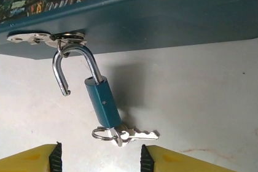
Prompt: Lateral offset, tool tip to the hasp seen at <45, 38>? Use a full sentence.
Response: Lining my fingers up with the hasp seen at <45, 38> takes a sideways move of 0.9 inches left.

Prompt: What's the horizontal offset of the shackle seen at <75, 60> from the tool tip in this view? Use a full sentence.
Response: The horizontal offset in the image from the tool tip to the shackle seen at <75, 60> is 0.7 inches left.

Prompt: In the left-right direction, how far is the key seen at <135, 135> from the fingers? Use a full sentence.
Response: The arm's lateral step to align the jaws with the key seen at <135, 135> is 0.8 inches right.

